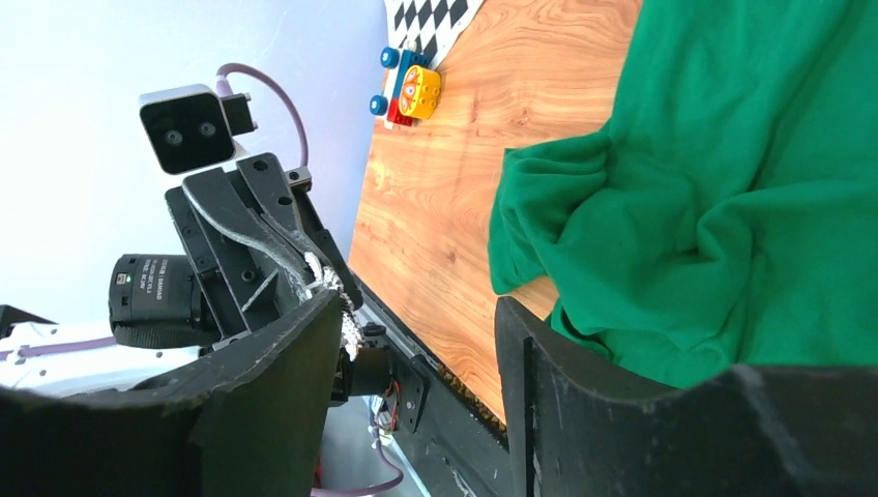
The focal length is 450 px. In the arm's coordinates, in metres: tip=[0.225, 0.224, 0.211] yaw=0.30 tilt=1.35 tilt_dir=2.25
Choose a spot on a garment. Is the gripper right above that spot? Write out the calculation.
Garment: pixel (690, 216)
Spot straight below the gripper: (652, 317)
Error right in the image ≈ -0.001 m
Error up in the image ≈ 0.059 m
Image right, in the arm's axes = (cos(yaw), sin(yaw)) = (cos(0.30), sin(0.30)) = (0.955, 0.296)
Image up, in the arm's axes = (-sin(yaw), cos(yaw)) = (-0.296, 0.955)
Move = error right * image right + error up * image up = -0.001 * (0.955, 0.296) + 0.059 * (-0.296, 0.955) = (-0.018, 0.056) m
Goal = tip + move = (0.225, 0.224) + (-0.018, 0.056) = (0.207, 0.280) m
Length of the move = sqrt((-0.018)^2 + 0.056^2) = 0.059 m
Lined up (within 0.02 m)? 0.059 >= 0.02, so no
